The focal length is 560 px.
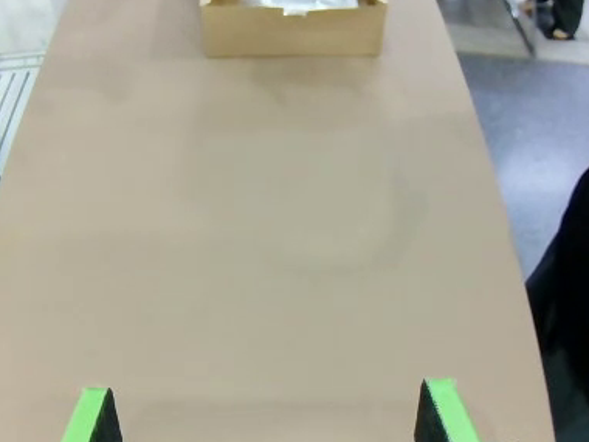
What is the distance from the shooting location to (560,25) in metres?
2.306

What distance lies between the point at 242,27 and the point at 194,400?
475 millimetres

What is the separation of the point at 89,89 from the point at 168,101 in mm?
118

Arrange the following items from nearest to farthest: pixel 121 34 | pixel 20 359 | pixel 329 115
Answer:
pixel 20 359 < pixel 329 115 < pixel 121 34

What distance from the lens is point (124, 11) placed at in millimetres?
819

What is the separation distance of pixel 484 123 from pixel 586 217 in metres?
1.411

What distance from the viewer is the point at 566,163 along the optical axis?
1911 mm

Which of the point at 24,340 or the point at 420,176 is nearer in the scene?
the point at 24,340

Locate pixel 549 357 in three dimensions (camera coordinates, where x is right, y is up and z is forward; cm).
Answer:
(37.0, -19.3, 74.3)

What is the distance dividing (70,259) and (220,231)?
164 millimetres

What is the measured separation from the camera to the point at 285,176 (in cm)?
63.5

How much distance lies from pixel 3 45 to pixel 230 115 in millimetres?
1719

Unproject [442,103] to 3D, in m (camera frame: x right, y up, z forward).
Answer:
(0.194, 0.154, 0.712)

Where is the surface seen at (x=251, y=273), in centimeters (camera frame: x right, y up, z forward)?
(-4.2, -5.3, 56.3)

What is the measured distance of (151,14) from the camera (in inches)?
31.91

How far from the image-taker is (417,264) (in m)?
0.575

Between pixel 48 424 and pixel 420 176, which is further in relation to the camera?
pixel 420 176

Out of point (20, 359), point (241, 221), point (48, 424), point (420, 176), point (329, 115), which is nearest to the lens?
point (48, 424)

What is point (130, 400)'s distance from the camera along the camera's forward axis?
0.483 meters

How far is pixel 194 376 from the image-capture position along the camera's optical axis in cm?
50.0

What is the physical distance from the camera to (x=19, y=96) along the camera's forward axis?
35.41 inches

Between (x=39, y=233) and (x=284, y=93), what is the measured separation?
34.6 cm

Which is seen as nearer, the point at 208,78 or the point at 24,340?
the point at 24,340
